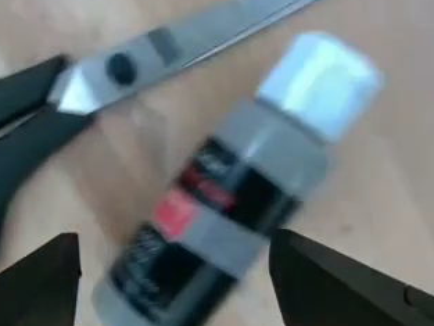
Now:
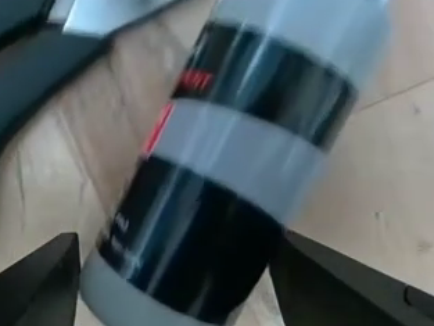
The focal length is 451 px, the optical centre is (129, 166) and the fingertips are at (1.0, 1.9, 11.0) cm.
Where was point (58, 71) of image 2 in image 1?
[55, 138]
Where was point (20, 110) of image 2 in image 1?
[28, 165]
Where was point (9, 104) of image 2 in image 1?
[20, 161]
